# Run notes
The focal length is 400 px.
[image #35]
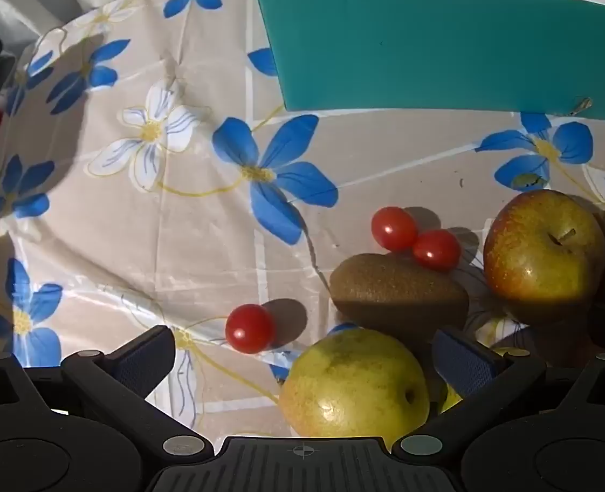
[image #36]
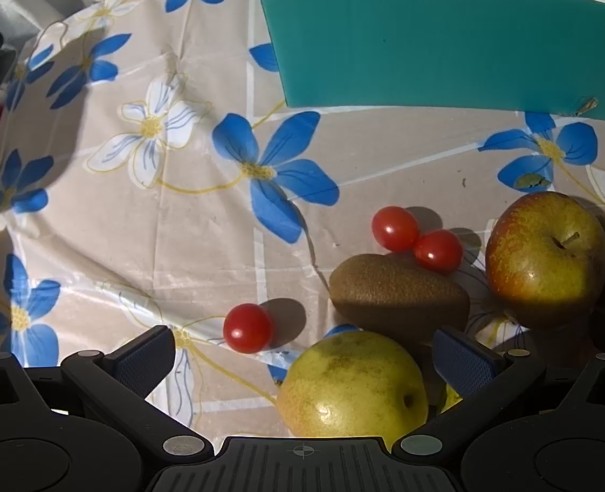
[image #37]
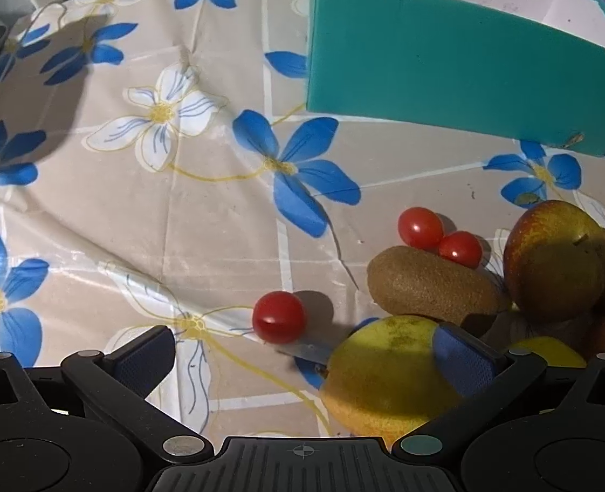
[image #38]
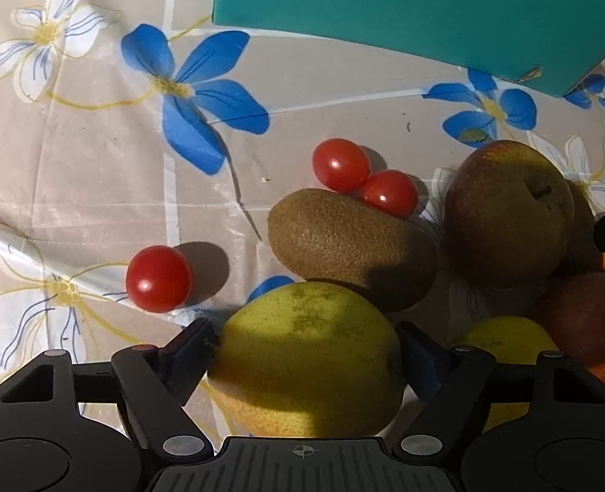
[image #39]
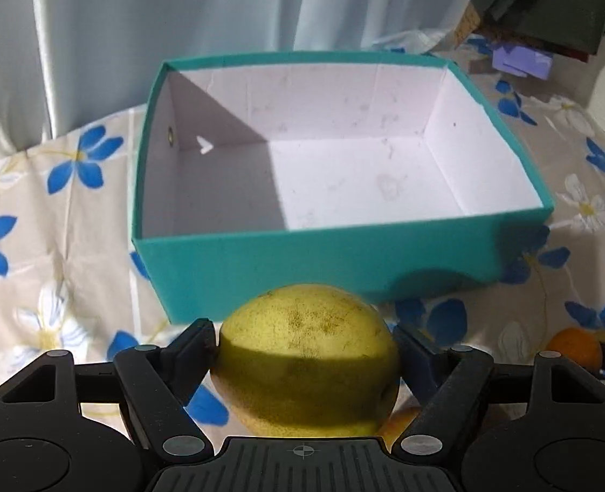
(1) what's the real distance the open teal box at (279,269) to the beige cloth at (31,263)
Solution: 243 millimetres
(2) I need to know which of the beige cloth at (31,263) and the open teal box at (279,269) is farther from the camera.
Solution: the beige cloth
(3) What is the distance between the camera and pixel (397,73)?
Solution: 377 millimetres
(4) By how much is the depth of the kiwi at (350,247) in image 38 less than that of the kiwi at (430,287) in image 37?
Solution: 34 millimetres
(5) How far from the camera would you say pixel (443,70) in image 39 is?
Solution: 373 millimetres
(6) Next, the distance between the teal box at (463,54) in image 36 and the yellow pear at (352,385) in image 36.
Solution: 201 millimetres
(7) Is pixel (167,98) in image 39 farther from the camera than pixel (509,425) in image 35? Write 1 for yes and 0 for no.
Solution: 1
